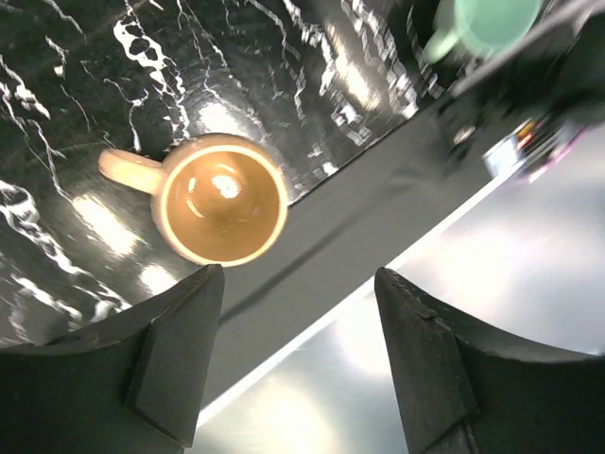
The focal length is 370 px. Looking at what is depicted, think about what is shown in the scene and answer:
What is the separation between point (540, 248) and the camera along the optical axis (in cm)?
47.4

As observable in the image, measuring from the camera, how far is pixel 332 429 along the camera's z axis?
0.436 meters

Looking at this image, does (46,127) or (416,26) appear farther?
(416,26)

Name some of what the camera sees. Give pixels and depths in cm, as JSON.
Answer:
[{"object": "black marbled table", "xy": [57, 95], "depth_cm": 28.3}, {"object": "glossy tan mug", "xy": [222, 199], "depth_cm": 33.0}]

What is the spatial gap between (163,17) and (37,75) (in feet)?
0.345

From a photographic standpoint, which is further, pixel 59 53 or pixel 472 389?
pixel 59 53

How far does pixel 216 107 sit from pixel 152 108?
0.052 meters

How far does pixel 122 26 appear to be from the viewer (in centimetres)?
28.7

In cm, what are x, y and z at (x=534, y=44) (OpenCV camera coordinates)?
(25.0, -20.1, 39.4)

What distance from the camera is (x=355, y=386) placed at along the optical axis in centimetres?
43.2

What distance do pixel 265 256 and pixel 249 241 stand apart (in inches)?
3.23

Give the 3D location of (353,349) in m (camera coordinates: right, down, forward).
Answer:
(0.056, 0.135, 0.418)

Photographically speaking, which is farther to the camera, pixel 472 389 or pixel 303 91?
pixel 303 91

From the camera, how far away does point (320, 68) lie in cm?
34.2

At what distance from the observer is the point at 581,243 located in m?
0.497

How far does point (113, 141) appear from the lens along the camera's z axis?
0.992 ft

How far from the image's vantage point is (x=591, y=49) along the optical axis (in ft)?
0.947

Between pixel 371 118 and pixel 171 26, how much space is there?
0.644 feet
